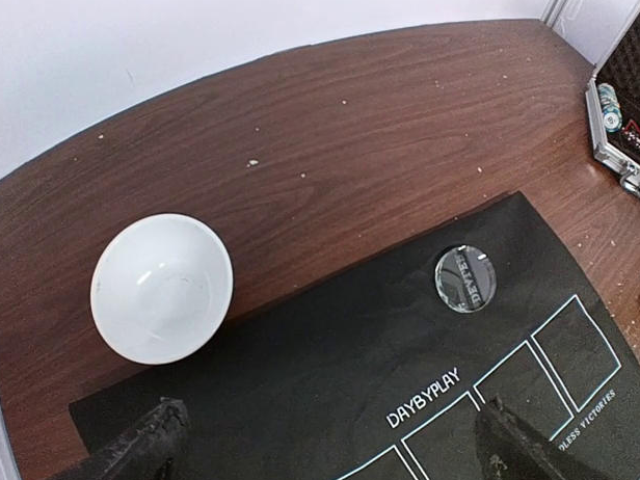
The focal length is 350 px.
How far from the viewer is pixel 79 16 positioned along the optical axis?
26.8 centimetres

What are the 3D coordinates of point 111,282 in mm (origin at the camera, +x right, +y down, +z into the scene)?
(-169, 33, 248)

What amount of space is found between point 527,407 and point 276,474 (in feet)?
0.726

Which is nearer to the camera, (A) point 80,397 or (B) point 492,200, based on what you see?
(A) point 80,397

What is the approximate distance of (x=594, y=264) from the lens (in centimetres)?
31.9

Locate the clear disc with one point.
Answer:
(464, 278)

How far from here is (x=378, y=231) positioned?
1.065 ft

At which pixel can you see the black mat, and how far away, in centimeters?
(297,393), 25.2 centimeters

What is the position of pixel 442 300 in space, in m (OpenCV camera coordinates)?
(0.107, 0.053, 0.290)

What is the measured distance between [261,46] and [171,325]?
37.5cm

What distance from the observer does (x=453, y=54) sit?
0.467 m

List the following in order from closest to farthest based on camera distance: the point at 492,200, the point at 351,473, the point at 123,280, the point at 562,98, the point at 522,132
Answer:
the point at 351,473
the point at 123,280
the point at 492,200
the point at 522,132
the point at 562,98

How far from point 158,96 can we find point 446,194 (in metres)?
0.379

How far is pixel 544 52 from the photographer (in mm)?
513

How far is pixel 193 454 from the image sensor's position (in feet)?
0.737

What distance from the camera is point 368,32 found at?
1.571 ft

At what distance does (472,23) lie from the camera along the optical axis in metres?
0.527

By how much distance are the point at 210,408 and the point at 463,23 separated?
69.6 centimetres
